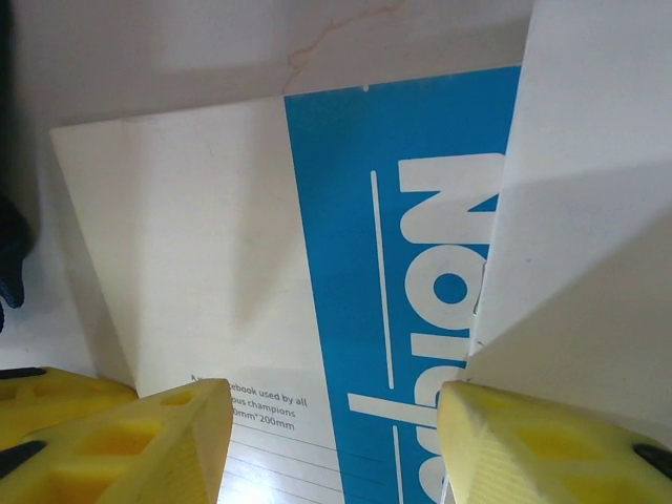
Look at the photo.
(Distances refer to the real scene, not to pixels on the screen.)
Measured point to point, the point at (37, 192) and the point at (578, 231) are 15 cm apart.
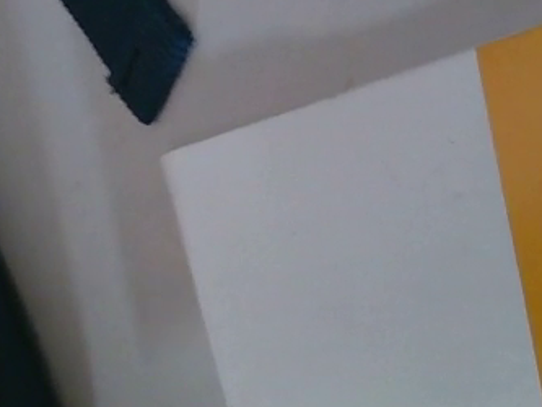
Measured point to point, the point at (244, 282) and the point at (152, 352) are 4 cm apart.
